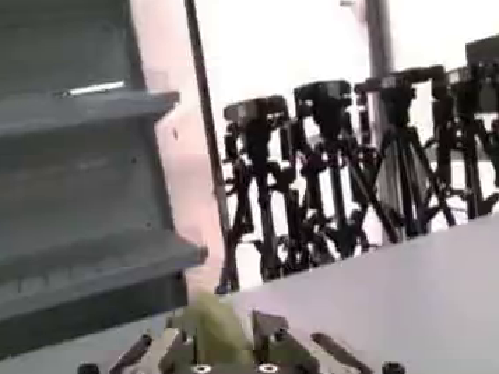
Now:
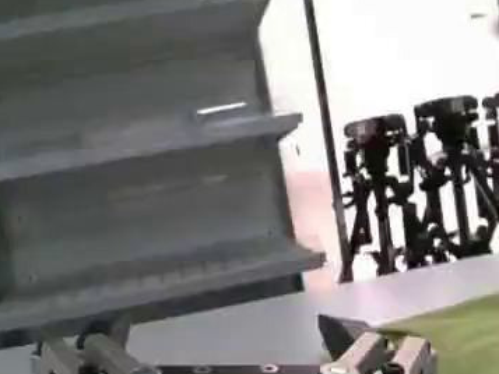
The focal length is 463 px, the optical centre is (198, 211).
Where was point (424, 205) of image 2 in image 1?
[303, 191]
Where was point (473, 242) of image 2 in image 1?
[348, 226]
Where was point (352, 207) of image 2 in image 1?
[234, 194]
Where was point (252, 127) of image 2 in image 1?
[125, 107]
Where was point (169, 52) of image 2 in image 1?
[24, 15]
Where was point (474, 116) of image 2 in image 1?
[348, 101]
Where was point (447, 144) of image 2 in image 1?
[325, 129]
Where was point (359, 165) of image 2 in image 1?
[240, 150]
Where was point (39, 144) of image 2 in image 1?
out of view
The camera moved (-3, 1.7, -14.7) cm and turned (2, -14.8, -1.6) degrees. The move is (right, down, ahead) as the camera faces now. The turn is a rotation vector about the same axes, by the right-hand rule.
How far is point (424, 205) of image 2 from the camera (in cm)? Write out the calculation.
In image 1: (303, 191)
Lens distortion: small
Without the rotation = (303, 191) rotated by (-2, 14.8, 1.6) degrees = (440, 211)
Shift in x = 440 - 424 = 16 px
Pixels from centre = 440 - 198 = 242 px
Depth = (focal length * move right - pixels from centre * move ahead) / shift = (463 * (-3) - 242 * (-14.7)) / 16 = (-1389 - (-3557.4)) / 16 = 2168.4 / 16 = 135.5 cm
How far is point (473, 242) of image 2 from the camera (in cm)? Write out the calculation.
In image 1: (348, 226)
Lens distortion: small
Without the rotation = (348, 226) rotated by (-2, 14.8, 1.6) degrees = (495, 252)
Shift in x = 495 - 473 = 22 px
Pixels from centre = 495 - 198 = 297 px
Depth = (focal length * move right - pixels from centre * move ahead) / shift = (463 * (-3) - 297 * (-14.7)) / 22 = (-1389 - (-4365.9)) / 22 = 2976.9 / 22 = 135.3 cm
